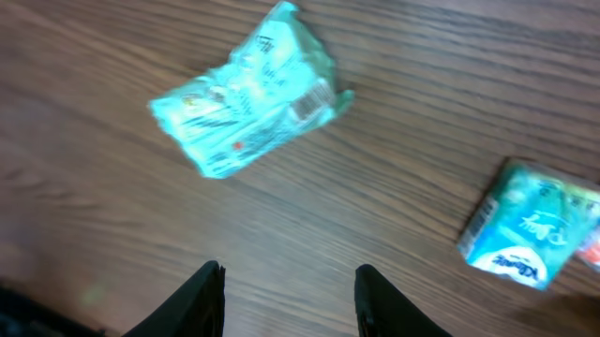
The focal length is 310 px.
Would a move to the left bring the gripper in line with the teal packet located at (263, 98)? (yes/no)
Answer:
yes
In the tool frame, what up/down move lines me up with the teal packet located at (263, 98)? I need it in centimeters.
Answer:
It's 3.4 cm up in the gripper's frame.
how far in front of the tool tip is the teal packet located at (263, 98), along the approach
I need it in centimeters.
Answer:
10.7 cm from the fingertips.
